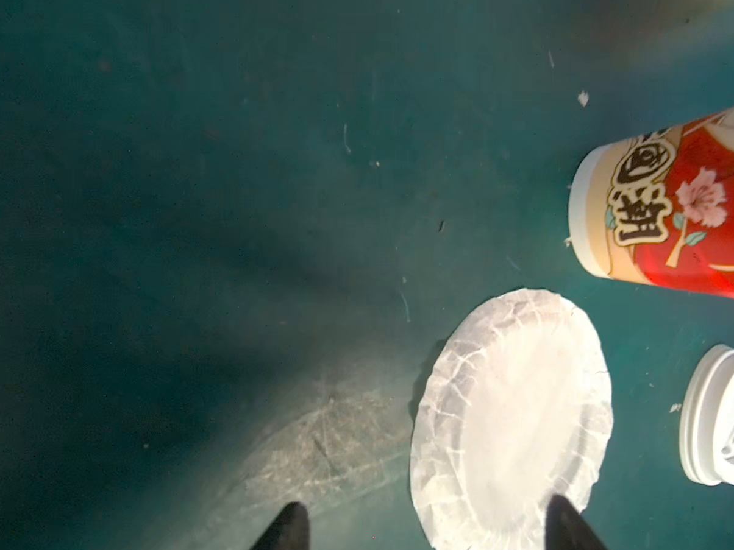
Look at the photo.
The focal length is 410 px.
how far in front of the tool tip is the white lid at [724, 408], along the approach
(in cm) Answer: 13.3
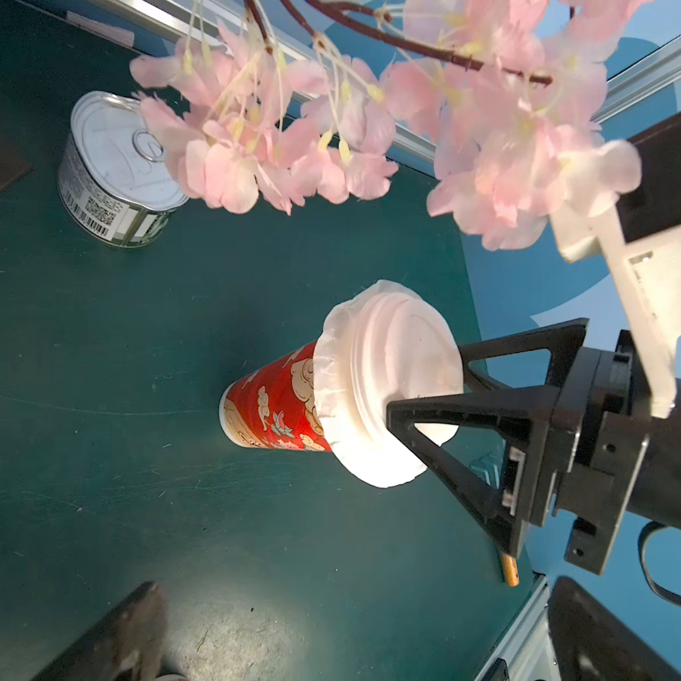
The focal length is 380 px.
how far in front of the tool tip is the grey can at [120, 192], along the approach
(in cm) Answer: 20.3
